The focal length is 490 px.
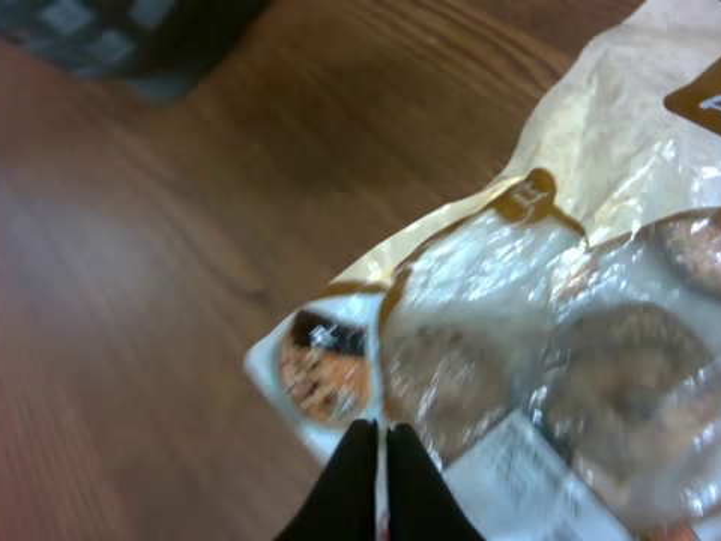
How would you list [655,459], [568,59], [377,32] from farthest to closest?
1. [377,32]
2. [568,59]
3. [655,459]

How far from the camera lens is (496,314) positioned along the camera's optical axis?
154 mm

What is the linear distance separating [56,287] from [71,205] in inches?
2.05

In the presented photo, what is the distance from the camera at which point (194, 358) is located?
236mm

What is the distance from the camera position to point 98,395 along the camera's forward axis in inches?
10.09

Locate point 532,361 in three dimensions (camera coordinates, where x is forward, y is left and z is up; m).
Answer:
(0.148, -0.053, -0.028)

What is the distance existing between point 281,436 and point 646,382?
0.140 metres

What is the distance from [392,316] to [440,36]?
0.140 meters

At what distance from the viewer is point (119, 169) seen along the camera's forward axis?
296 millimetres

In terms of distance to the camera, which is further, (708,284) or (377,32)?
(377,32)

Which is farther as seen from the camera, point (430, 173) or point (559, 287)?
point (430, 173)

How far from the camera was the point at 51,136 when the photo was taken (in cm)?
33.6

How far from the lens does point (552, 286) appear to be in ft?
0.506

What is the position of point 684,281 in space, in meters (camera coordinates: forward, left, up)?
(0.136, -0.095, -0.003)

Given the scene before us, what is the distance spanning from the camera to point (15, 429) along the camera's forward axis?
0.276 meters

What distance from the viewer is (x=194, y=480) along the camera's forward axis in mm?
218

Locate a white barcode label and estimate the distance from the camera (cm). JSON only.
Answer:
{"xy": [512, 466], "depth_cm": 14.0}

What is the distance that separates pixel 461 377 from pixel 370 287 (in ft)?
0.151
